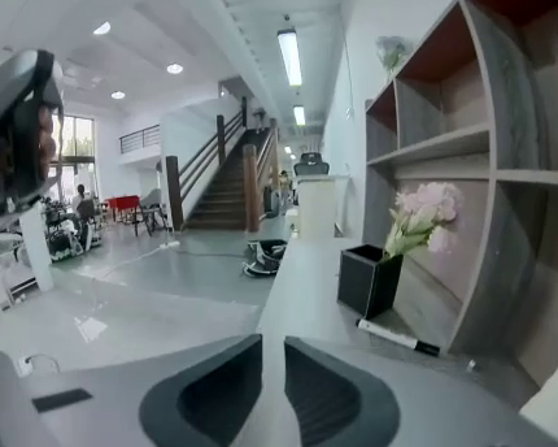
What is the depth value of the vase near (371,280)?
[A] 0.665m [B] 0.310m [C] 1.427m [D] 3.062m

B

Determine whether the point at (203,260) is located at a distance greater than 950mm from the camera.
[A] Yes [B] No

A

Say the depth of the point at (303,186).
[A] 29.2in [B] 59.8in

B

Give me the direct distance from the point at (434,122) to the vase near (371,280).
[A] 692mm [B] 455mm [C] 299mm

B

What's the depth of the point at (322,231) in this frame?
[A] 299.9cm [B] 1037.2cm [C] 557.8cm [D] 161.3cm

D

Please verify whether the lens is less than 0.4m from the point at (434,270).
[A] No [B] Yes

A

